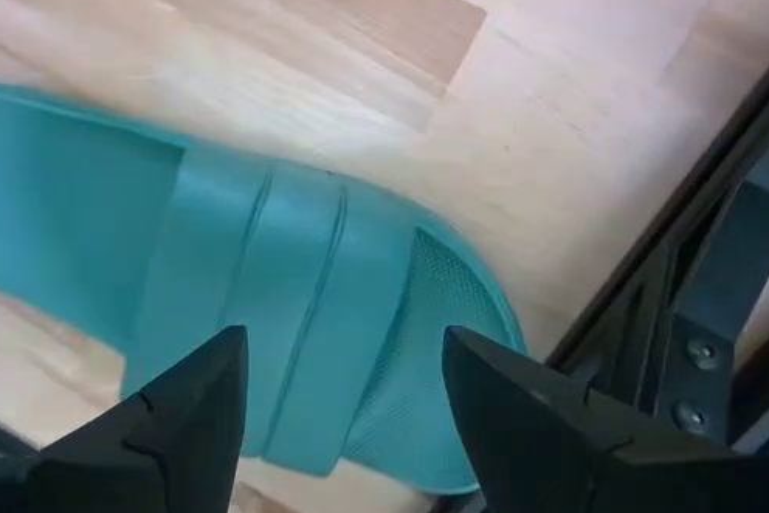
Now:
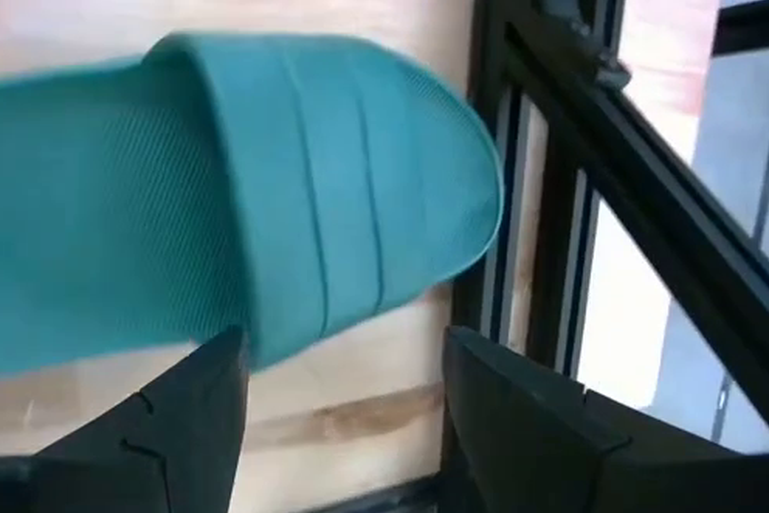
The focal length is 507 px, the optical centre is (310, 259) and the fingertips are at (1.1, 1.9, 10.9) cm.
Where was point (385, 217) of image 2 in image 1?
[307, 355]
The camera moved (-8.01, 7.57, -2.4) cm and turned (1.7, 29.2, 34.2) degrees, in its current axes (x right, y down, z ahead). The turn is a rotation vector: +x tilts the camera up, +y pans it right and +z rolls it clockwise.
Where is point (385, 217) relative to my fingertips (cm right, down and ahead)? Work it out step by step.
Match in image 1: (307, 355)
Lens distortion: small
Without the rotation = (307, 355) rotated by (-1.7, -29.2, -34.2) degrees = (111, 447)
Parallax in x = 111 - 385 = -274 px
Pixels from centre = 111 - 310 = -199 px
Depth = (focal length * move right - pixels from centre * move ahead) / parallax = (507 * (-8.01) - (-199) * (-2.4)) / (-274) = (-4061.07 - 477.6) / (-274) = -4538.67 / (-274) = 16.6 cm
Right of the camera = (x - centre x) * depth / focal length = (385 - 310) * 16.6 / 507 = 2.5 cm
Down from the camera = (y - centre y) * depth / focal length = (217 - 259) * 16.6 / 507 = -1.4 cm
From the fingertips = (right, down, depth) - fingertips = (2.5, -1.4, 16.6) - (1.1, 1.9, 10.9) = (1.4, -3.3, 5.7) cm
Between the fingers? no
